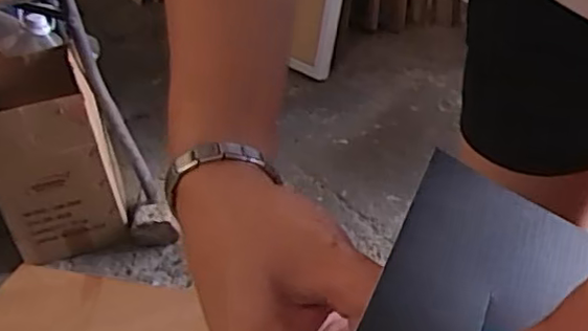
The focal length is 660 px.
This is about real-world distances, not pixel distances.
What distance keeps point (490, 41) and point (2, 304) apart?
0.381 m

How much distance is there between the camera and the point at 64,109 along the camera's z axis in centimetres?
126.6

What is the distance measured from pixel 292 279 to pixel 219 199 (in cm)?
5.6

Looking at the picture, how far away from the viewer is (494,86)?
0.515 m

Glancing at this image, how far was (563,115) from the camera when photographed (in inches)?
19.04

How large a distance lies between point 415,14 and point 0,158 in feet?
4.228

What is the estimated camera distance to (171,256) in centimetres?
143.2

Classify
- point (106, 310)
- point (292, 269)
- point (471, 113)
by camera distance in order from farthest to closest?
point (471, 113), point (106, 310), point (292, 269)

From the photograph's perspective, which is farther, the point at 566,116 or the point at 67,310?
the point at 566,116

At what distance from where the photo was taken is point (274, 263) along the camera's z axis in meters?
0.227

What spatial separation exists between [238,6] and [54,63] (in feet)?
4.193

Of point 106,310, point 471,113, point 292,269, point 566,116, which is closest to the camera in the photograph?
point 292,269

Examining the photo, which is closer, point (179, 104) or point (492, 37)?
point (179, 104)

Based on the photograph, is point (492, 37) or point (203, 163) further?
point (492, 37)

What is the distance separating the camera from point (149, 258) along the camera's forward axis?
143.2 centimetres

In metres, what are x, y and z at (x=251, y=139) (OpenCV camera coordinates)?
(-0.018, -0.011, 0.291)

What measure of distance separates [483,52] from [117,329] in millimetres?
347

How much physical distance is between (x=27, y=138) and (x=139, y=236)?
0.990 feet

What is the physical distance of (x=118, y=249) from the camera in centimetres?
147.6

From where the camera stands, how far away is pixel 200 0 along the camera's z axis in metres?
0.323

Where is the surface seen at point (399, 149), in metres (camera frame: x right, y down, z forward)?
(0.259, -0.040, 1.599)

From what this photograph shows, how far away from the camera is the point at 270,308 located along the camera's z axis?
0.725ft

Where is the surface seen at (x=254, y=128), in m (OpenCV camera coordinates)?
(-0.017, -0.017, 0.296)
